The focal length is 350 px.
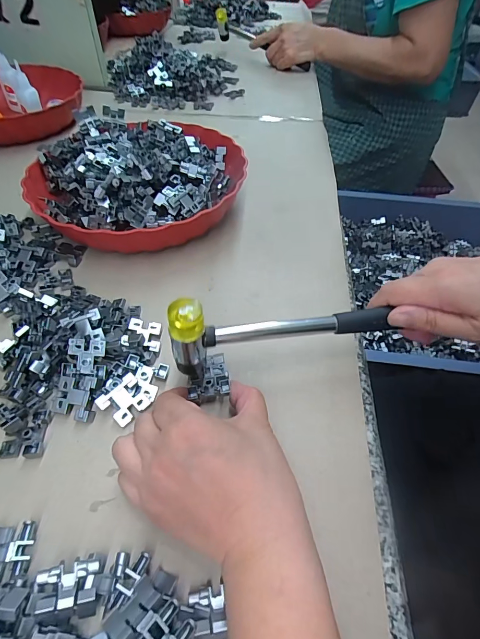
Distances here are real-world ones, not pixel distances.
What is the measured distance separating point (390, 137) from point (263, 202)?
0.55 meters

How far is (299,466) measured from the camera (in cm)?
24.1

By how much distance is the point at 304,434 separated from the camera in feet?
0.84

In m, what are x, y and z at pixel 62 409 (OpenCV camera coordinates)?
(-0.129, 0.066, 0.258)

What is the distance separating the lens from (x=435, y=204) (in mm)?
725

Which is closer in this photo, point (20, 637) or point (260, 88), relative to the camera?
point (20, 637)

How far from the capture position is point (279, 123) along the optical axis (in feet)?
2.00

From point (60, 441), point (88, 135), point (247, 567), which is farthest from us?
point (88, 135)

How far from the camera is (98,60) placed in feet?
2.34

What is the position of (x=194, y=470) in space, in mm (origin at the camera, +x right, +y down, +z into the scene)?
(-23, 78, 182)

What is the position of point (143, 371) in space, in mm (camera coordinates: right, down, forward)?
(-76, 41, 276)

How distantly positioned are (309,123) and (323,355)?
19.04 inches

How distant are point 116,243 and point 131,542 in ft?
0.83

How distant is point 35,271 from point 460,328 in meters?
0.37

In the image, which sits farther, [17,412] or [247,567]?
[17,412]

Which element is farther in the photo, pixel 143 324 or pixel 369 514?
pixel 143 324

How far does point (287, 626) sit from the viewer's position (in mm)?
146

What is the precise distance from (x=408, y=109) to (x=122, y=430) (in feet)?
2.90

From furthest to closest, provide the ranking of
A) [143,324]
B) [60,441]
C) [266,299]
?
1. [266,299]
2. [143,324]
3. [60,441]

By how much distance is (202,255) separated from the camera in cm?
37.6

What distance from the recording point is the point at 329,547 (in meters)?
0.21

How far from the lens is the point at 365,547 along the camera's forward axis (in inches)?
8.32

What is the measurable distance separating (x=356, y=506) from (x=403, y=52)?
0.80 meters
